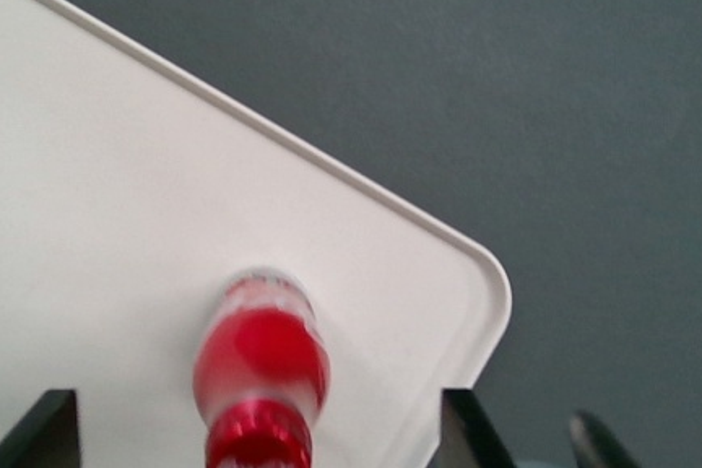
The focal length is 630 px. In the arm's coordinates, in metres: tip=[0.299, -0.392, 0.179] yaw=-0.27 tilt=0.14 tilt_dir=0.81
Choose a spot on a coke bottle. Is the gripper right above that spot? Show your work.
Coke bottle: at (259, 416)
Spot straight below the gripper: (253, 317)
Gap right in the image ≈ 0.002 m
Gap up in the image ≈ -0.019 m
Image right, in the arm's axes = (cos(yaw), sin(yaw)) = (cos(-0.27), sin(-0.27)) = (0.964, -0.267)
Image up, in the arm's axes = (-sin(yaw), cos(yaw)) = (0.267, 0.964)
Move = gap right · image right + gap up · image up = 0.002 · (0.964, -0.267) + (-0.019) · (0.267, 0.964) = (-0.003, -0.019) m
Goal = tip + move = (0.299, -0.392) + (-0.003, -0.019) = (0.296, -0.411) m
Distance to move = √((-0.003)² + (-0.019)²) = 0.019 m
Lined up (within 0.02 m)? 0.019 < 0.02, so yes
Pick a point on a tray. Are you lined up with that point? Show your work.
Tray: at (8, 265)
Spot straight below the gripper: (253, 317)
Gap right in the image ≈ -0.127 m
Gap up in the image ≈ 0.015 m
Image right, in the arm's axes = (cos(yaw), sin(yaw)) = (cos(-0.27), sin(-0.27)) = (0.964, -0.267)
Image up, in the arm's axes = (-sin(yaw), cos(yaw)) = (0.267, 0.964)
Move = gap right · image right + gap up · image up = -0.127 · (0.964, -0.267) + 0.015 · (0.267, 0.964) = (-0.118, 0.048) m
Goal = tip + move = (0.299, -0.392) + (-0.118, 0.048) = (0.181, -0.344) m
Distance to move = √((-0.118)² + 0.048²) = 0.127 m
Lined up (within 0.02 m)? 0.127 ≥ 0.02, so no
